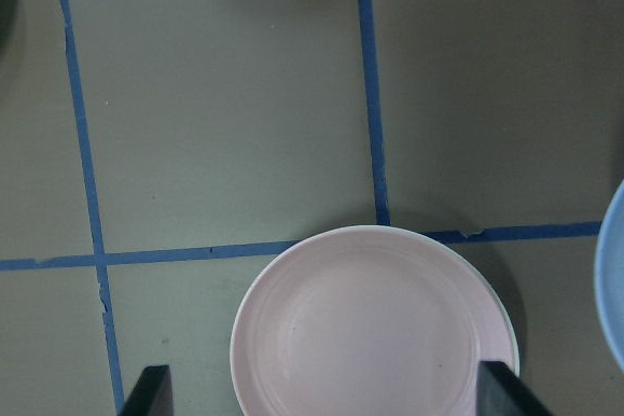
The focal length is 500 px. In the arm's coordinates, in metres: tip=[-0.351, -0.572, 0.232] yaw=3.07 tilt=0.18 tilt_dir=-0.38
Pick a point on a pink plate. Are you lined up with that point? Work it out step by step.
Pink plate: at (363, 330)
Going straight down, the gripper lands at: (351, 253)
Offset right in the picture ≈ 0.008 m
Offset up in the picture ≈ -0.063 m
Picture right, in the arm's axes = (cos(yaw), sin(yaw)) = (cos(3.07), sin(3.07)) = (-0.997, 0.072)
Picture up, in the arm's axes = (-sin(yaw), cos(yaw)) = (-0.072, -0.997)
Move = offset right × picture right + offset up × picture up = 0.008 × (-0.997, 0.072) + (-0.063) × (-0.072, -0.997) = (-0.003, 0.063) m
Target = tip + move = (-0.351, -0.572) + (-0.003, 0.063) = (-0.354, -0.509) m
Length of the move = √((-0.003)² + 0.063²) = 0.063 m
Lined up (within 0.02 m)? 0.063 ≥ 0.02, so no
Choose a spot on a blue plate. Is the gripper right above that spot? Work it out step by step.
Blue plate: at (604, 295)
Going straight down, the gripper lands at: (351, 253)
Offset right in the picture ≈ 0.165 m
Offset up in the picture ≈ -0.021 m
Picture right, in the arm's axes = (cos(yaw), sin(yaw)) = (cos(3.07), sin(3.07)) = (-0.997, 0.072)
Picture up, in the arm's axes = (-sin(yaw), cos(yaw)) = (-0.072, -0.997)
Move = offset right × picture right + offset up × picture up = 0.165 × (-0.997, 0.072) + (-0.021) × (-0.072, -0.997) = (-0.163, 0.033) m
Target = tip + move = (-0.351, -0.572) + (-0.163, 0.033) = (-0.514, -0.539) m
Length of the move = √((-0.163)² + 0.033²) = 0.166 m
Lined up (within 0.02 m)? 0.166 ≥ 0.02, so no
